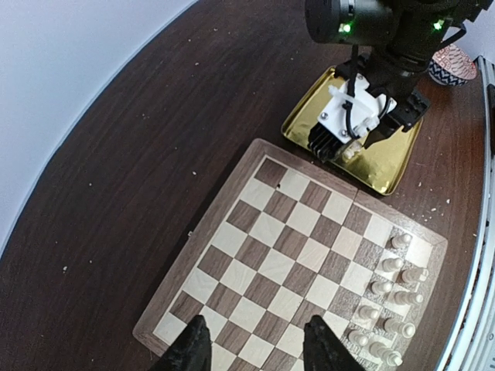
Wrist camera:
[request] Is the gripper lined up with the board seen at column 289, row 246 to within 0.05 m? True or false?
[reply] false
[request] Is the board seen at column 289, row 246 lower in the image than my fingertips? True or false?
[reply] False.
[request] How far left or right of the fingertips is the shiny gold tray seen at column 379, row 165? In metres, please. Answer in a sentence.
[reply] The lateral offset of the shiny gold tray from the gripper fingertips is 0.168 m to the right.
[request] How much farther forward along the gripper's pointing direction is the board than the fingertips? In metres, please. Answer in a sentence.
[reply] The approach-axis offset between the TCP and the board is 0.167 m.
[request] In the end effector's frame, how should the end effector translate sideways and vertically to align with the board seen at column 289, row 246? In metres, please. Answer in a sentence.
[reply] In the gripper's own frame, pointing the fingers straight at the board seen at column 289, row 246 calls for a shift of 0.035 m to the right and 0.081 m down.
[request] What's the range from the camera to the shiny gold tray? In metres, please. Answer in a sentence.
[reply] The distance between the lens and the shiny gold tray is 0.331 m.
